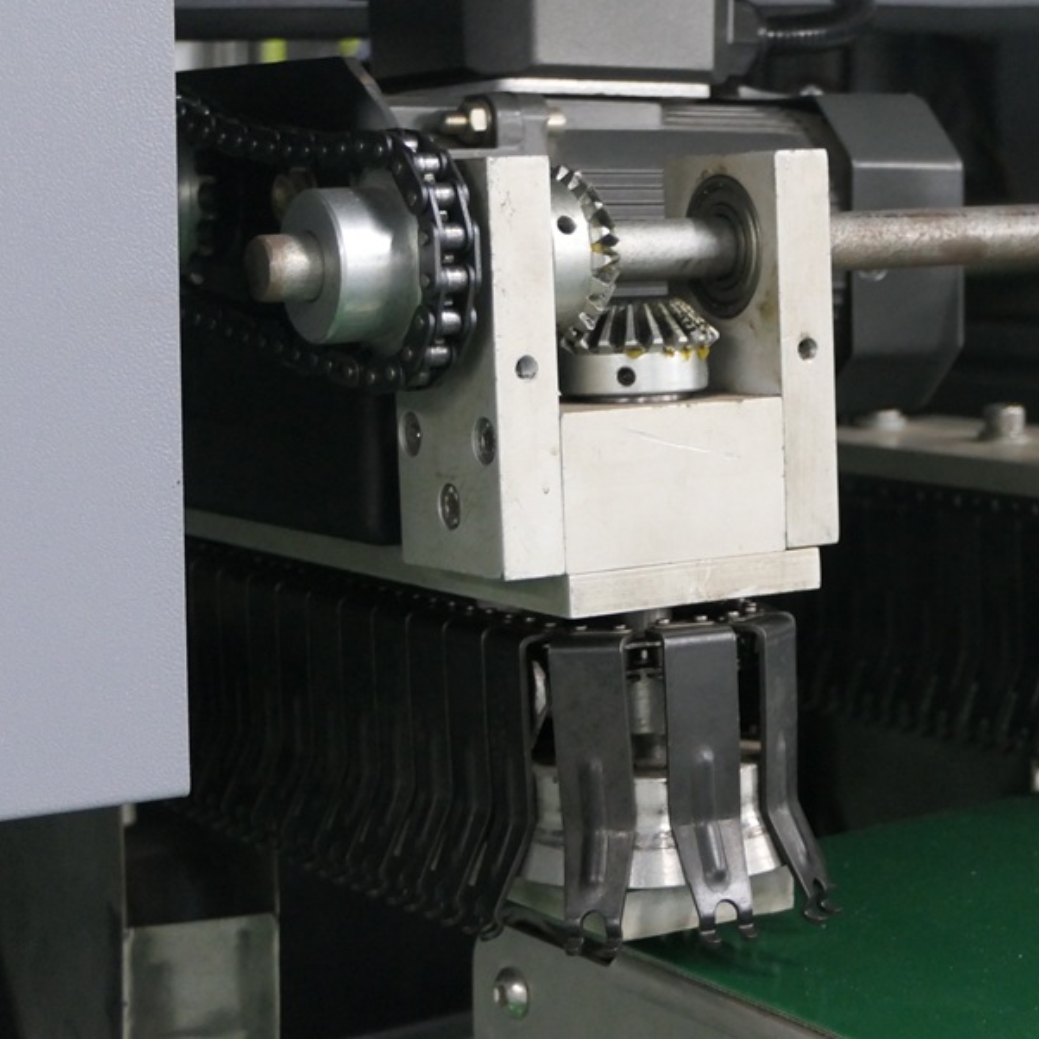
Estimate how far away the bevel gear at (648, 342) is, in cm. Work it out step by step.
Edge pixels: (561, 348), (716, 341)
Physical size ≈ 4.9 cm
Apparent size = √((716 − 561)² + (348 − 341)²) = 155 px
Focal length ≈ 2820 px
Distance = focal length × physical size / apparent size = 2820 × 4.9 / 155 = 89.1 cm
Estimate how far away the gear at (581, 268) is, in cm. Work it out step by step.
Edge pixels: (572, 168), (579, 347)
Physical size ≈ 5.5 cm
Apparent size = √((579 − 572)² + (347 − 168)²) = 179 px
Distance = focal length × physical size / apparent size = 2820 × 5.5 / 179 = 86.6 cm
